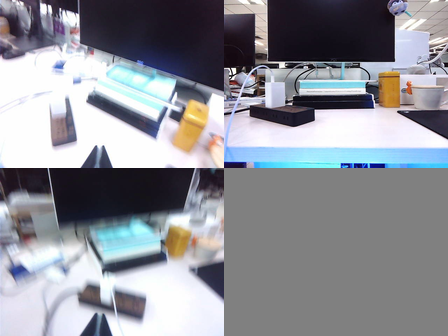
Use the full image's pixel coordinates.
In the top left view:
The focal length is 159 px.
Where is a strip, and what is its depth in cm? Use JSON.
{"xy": [62, 126], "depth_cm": 49.6}
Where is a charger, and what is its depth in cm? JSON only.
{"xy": [58, 105], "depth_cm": 49.2}
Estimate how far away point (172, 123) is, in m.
0.584
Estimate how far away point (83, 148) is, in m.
0.473
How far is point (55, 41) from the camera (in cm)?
108.4
